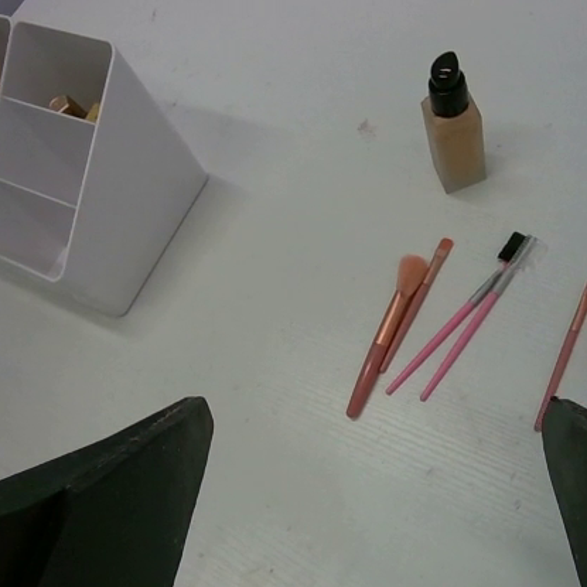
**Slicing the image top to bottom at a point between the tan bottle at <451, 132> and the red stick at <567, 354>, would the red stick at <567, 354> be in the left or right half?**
right

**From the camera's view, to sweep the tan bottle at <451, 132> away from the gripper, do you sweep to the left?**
no

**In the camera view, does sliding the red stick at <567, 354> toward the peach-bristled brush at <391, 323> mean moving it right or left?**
left

